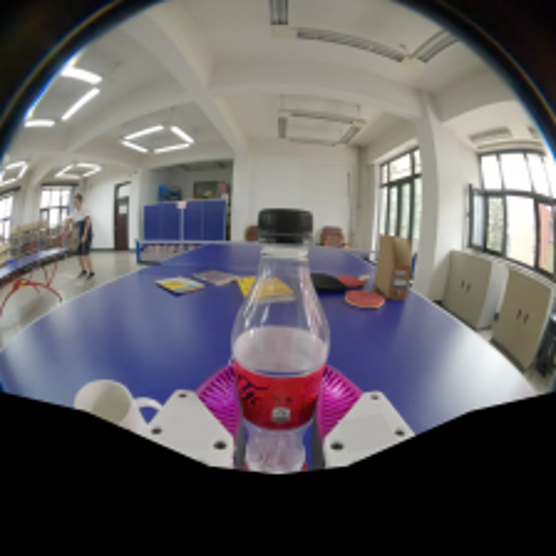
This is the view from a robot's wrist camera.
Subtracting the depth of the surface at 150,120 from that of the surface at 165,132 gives 3.5ft.
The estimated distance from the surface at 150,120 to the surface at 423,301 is 19.2ft.
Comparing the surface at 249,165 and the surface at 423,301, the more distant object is the surface at 249,165.
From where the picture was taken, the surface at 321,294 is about 2.8ft away.
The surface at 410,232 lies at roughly 13.0ft from the camera.
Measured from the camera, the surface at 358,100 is 7.5ft away.
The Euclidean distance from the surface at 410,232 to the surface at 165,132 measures 22.2ft.
